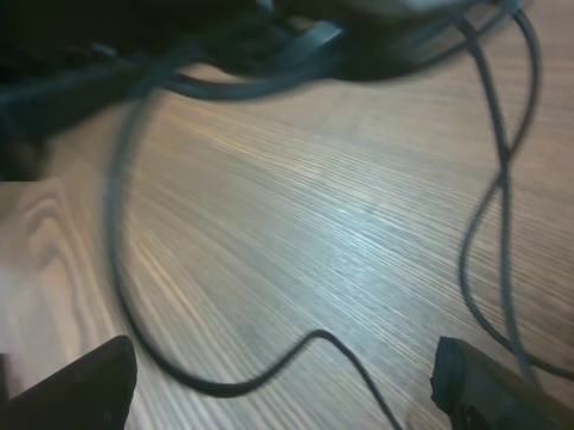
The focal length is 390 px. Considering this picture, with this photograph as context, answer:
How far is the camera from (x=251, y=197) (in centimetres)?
35.8

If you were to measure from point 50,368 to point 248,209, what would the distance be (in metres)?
0.270

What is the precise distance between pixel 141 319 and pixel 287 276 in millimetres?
159

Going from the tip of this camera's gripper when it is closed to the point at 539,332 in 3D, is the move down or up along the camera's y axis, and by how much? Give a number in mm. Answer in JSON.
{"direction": "down", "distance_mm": 22}

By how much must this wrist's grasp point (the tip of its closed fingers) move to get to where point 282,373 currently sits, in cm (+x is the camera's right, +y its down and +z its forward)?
(-0.3, 6.8, 15.5)

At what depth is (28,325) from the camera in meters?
0.473

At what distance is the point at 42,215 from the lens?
2.092 feet

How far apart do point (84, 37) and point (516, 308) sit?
21.4 centimetres

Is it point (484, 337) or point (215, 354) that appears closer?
point (484, 337)

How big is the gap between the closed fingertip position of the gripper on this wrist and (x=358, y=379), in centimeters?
14.5

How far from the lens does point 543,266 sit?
0.648 feet

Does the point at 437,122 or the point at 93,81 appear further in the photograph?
the point at 437,122

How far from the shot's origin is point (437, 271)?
0.746ft

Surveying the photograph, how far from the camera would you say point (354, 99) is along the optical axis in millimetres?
348

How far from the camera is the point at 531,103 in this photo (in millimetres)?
249

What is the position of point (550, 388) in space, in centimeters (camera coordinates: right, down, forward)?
(11.9, 7.8, 17.2)

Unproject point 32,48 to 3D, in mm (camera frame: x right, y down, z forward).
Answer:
(-51, -34, 78)

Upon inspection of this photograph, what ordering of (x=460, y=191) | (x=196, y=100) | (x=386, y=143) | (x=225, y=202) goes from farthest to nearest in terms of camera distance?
(x=196, y=100) > (x=225, y=202) > (x=386, y=143) > (x=460, y=191)

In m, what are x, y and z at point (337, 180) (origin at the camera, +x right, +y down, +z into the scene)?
(0.041, -0.027, 0.308)

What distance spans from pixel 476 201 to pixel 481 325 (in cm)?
7.7

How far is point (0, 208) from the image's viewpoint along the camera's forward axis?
757mm

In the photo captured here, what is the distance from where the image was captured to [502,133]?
249 millimetres

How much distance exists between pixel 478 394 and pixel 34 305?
556 millimetres

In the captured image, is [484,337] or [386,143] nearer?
[484,337]

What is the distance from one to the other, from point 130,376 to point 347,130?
27.9 centimetres

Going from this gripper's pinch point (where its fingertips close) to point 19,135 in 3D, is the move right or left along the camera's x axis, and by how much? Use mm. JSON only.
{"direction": "left", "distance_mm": 66}

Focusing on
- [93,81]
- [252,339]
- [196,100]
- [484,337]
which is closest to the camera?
[93,81]
